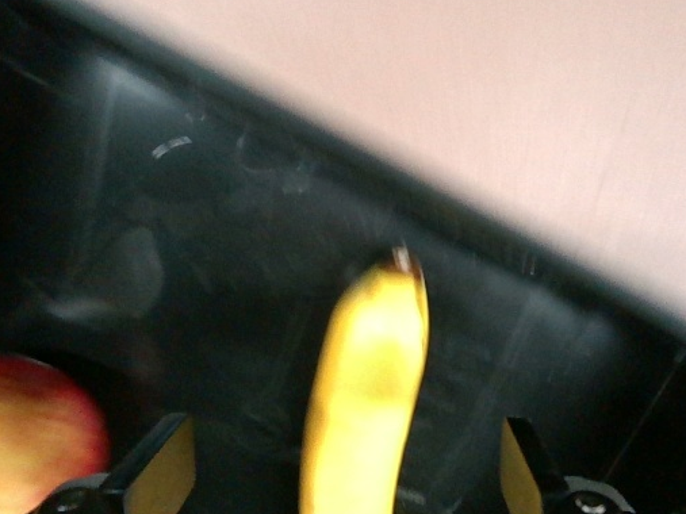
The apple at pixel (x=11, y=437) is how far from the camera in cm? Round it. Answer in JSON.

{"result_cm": 17}

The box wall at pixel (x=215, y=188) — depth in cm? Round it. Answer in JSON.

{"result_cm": 21}

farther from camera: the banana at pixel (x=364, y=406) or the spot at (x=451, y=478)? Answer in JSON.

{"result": "spot at (x=451, y=478)"}

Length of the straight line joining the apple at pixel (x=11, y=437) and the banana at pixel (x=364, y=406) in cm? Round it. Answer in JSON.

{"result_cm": 11}

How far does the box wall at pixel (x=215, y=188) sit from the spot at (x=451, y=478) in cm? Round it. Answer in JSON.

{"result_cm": 16}

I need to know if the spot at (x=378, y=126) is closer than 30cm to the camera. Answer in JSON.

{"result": true}

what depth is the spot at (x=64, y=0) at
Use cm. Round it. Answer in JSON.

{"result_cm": 20}

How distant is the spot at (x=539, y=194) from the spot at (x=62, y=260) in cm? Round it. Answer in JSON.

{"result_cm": 19}

